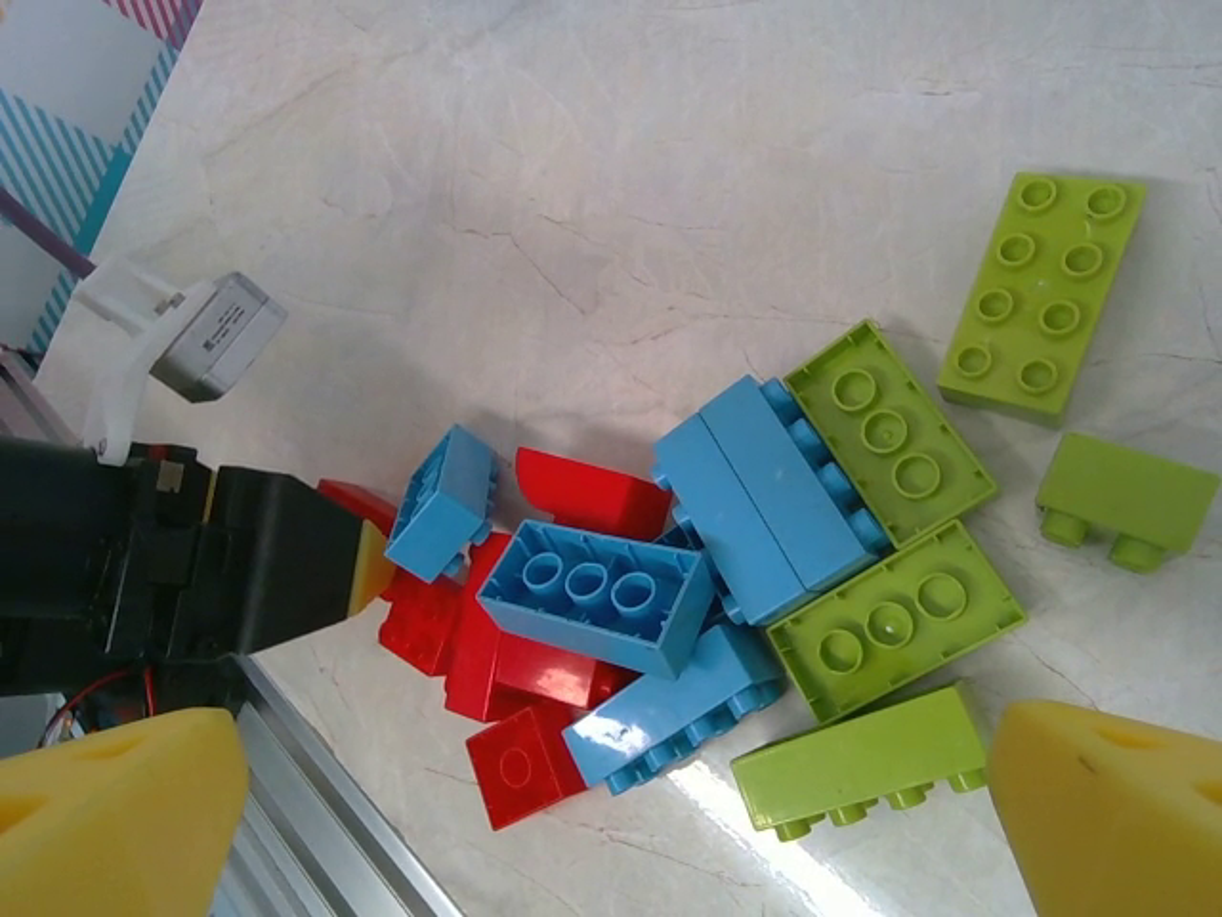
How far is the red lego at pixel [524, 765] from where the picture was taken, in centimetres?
24.8cm
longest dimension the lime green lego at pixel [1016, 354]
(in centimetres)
6.5cm
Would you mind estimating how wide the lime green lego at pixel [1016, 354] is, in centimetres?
3.2cm
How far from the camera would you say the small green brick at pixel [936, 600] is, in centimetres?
20.8cm
